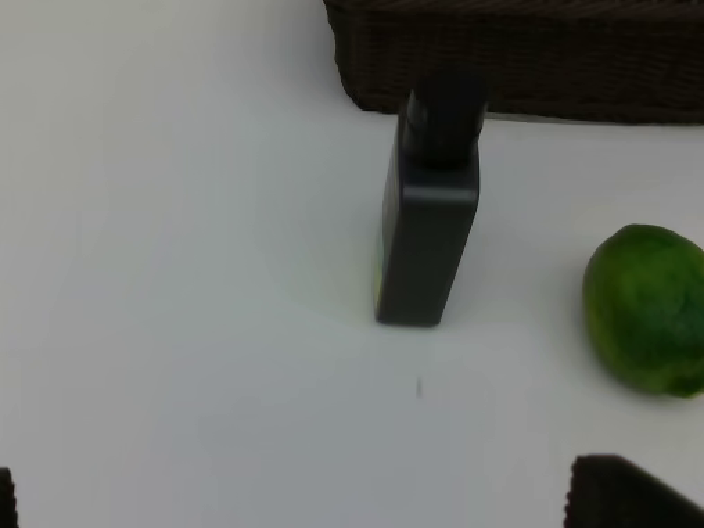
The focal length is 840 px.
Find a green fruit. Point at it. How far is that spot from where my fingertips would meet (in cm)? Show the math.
Where the fingertips would meet: pixel (290, 487), depth ≈ 12.4 cm
Green fruit: pixel (649, 308), depth ≈ 38.1 cm
Forward = object depth - fingertip depth = 38.1 - 12.4 = 25.7 cm
Right of the fingertips ≈ 16.8 cm
Down from the fingertips ≈ -1.8 cm
Distance = sqrt(forward^2 + right^2 + down^2) = sqrt(25.7^2 + 16.8^2 + (-1.8)^2) = 30.8 cm
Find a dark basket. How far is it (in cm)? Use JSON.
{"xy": [512, 42], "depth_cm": 46.3}
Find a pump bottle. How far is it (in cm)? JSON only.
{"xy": [430, 223], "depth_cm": 35.8}
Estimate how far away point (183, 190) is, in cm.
48.3
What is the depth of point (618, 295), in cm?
39.1
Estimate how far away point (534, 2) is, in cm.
43.8
